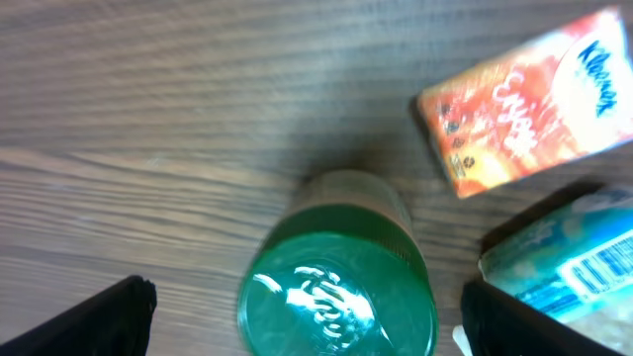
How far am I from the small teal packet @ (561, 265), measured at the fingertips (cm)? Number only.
10.1
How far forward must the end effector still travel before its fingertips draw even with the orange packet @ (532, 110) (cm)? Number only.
5.8
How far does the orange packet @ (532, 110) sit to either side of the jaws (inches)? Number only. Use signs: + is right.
+3.5
